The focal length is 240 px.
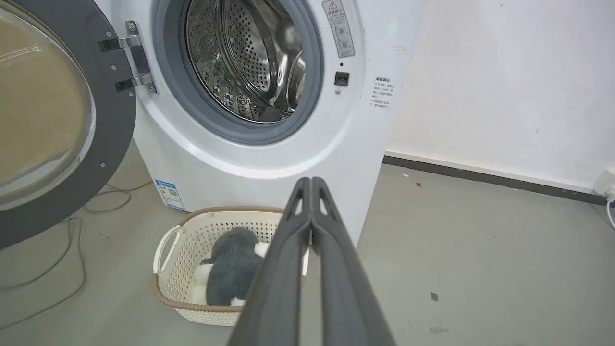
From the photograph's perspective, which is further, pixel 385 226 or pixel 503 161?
pixel 503 161

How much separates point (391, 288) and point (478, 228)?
41.2cm

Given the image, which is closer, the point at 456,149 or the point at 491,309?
the point at 491,309

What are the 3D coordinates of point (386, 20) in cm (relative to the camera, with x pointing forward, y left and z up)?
(31.4, -10.8, 20.5)

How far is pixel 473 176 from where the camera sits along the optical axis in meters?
0.950

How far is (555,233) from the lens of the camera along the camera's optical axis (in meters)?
0.763

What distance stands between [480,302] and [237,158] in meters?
0.709

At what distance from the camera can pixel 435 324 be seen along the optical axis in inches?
21.28

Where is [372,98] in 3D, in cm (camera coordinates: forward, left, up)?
(37.7, -10.5, 11.7)

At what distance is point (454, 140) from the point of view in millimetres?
890

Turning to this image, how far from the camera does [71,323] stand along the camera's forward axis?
499 mm

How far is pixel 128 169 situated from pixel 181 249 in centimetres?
63.1

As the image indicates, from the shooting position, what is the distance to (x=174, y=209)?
787 mm

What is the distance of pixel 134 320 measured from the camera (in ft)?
1.694

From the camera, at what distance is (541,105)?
75.5cm

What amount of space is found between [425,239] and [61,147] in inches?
34.61

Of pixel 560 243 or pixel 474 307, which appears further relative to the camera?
pixel 560 243
